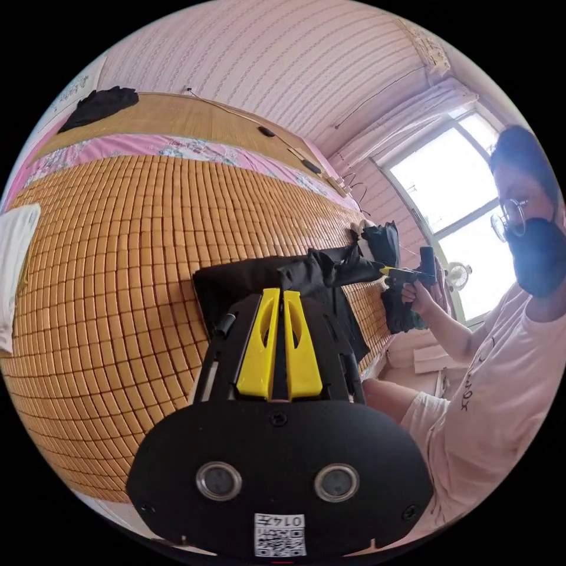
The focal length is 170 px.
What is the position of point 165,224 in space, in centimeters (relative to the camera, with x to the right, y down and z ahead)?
(-29.9, -15.8, 32.9)

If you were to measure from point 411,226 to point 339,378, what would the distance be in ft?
7.516

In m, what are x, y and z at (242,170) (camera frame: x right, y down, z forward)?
(-0.189, -0.516, 0.600)

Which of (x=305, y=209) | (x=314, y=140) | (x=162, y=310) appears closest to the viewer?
(x=162, y=310)

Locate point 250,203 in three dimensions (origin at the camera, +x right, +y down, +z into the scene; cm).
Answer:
(-12.8, -30.7, 54.1)

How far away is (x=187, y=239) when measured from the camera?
0.357 m

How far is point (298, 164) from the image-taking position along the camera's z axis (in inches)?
40.05

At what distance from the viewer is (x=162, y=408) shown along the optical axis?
0.201m

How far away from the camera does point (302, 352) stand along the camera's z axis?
0.075 meters

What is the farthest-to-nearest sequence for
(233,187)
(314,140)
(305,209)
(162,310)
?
(314,140) > (305,209) > (233,187) > (162,310)

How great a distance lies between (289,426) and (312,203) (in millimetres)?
972

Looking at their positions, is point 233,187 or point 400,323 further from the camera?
point 400,323

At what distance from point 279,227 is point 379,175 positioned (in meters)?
2.107

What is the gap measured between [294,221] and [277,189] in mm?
195

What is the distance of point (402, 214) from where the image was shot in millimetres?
1626

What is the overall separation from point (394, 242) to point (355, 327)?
1.825ft

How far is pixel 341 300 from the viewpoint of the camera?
629 millimetres

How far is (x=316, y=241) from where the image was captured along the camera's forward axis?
70.0 centimetres

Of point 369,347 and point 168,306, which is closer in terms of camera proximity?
point 168,306

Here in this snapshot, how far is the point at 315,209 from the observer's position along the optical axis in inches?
32.82

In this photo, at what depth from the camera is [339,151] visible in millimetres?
1749

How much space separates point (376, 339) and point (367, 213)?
186.0 cm

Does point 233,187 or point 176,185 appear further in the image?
point 233,187
